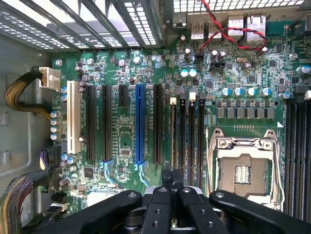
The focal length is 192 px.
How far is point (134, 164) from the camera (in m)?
0.230
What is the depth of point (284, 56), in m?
0.203
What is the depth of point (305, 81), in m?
0.201
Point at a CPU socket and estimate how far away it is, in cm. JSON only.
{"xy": [242, 170], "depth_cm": 21.1}
